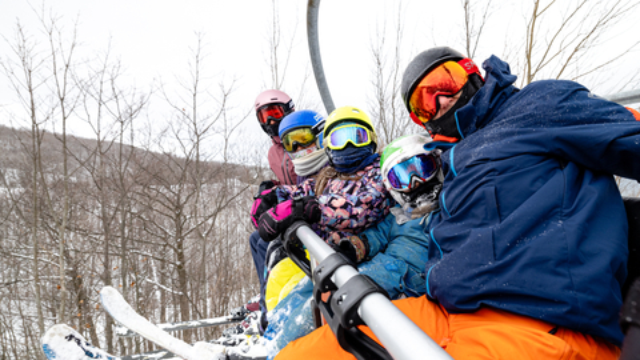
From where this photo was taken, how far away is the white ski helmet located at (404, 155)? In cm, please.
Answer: Maybe 99.7 cm.
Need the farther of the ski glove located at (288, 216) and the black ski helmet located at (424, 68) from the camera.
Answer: The ski glove is the farther one.
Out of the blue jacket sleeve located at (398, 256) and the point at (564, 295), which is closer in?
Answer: Going with the point at (564, 295).
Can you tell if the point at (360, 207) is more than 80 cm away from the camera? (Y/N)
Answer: Y
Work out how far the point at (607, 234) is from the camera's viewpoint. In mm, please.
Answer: Roughly 588 mm from the viewpoint.
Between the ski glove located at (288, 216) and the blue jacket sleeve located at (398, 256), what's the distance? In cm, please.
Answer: About 36.5 cm apart.
